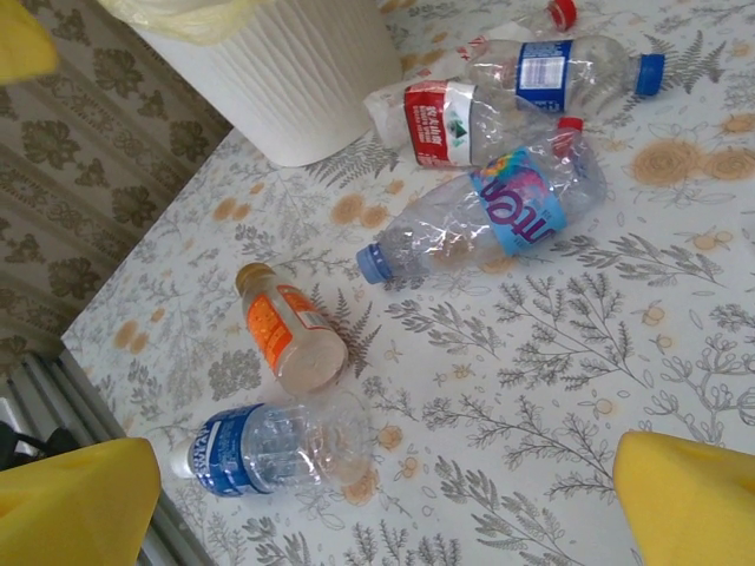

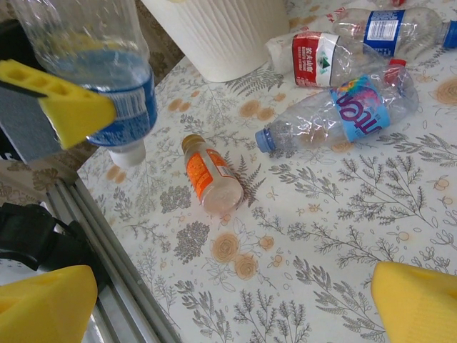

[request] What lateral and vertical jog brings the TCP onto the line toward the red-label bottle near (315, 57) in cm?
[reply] Right by 12.3 cm; up by 5.1 cm
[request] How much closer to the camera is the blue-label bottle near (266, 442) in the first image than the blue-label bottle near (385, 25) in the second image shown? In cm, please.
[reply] 5.5 cm
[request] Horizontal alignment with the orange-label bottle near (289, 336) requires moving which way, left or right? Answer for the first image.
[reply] Left
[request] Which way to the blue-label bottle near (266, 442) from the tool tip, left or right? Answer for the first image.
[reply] Left
